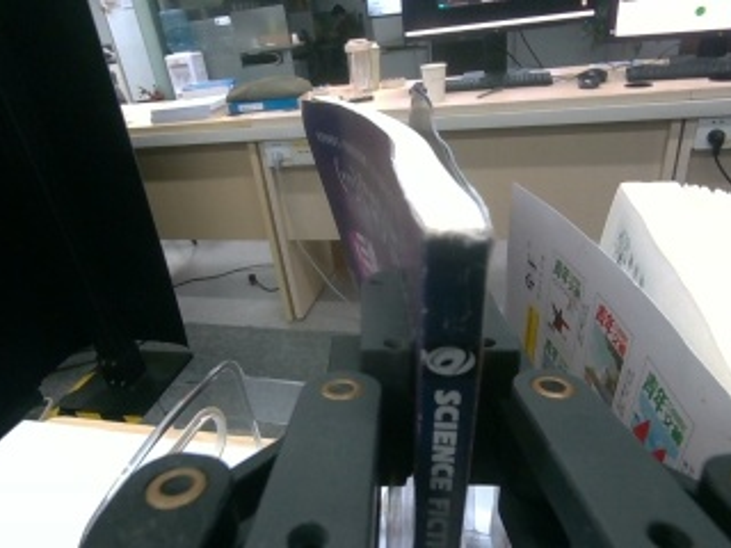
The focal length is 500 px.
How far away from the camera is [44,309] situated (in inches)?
57.23

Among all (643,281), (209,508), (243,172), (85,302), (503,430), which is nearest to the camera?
(209,508)

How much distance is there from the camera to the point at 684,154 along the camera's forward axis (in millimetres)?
1246

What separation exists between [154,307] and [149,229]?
253 millimetres

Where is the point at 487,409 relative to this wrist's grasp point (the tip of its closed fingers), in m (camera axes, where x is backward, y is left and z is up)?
(0.033, -0.009, -0.015)

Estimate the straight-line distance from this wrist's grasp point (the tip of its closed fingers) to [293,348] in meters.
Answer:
1.600

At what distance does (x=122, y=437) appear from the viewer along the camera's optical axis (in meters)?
0.487

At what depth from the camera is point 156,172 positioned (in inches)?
65.57

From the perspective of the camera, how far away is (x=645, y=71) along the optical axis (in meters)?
1.357

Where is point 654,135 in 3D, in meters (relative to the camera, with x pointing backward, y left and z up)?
(-1.253, -0.741, 0.354)

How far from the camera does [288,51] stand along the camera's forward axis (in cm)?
427.0

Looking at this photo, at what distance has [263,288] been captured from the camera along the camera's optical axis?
207.3 cm

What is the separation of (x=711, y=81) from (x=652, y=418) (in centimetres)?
148.0

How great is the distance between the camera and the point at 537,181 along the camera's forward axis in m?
1.388

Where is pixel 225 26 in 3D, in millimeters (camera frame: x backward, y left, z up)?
(-4321, 1220, 2153)

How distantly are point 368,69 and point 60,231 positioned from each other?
1.039m

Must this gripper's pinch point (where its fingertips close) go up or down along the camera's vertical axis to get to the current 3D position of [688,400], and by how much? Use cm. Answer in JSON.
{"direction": "down", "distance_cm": 2.1}

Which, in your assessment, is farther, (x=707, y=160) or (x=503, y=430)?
(x=707, y=160)

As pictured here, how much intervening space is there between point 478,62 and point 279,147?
0.763 metres

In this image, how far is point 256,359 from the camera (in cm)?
164.3

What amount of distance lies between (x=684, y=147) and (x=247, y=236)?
1.317 m

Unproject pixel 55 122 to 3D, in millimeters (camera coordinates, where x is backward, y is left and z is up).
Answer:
(-1211, 751, 369)

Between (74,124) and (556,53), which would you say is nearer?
(74,124)

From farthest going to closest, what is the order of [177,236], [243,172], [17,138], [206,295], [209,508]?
1. [206,295]
2. [177,236]
3. [243,172]
4. [17,138]
5. [209,508]

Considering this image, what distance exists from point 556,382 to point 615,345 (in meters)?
0.086

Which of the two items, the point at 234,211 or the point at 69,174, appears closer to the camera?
the point at 69,174

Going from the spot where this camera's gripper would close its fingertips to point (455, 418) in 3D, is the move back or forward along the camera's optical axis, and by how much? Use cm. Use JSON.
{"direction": "back", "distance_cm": 4.5}
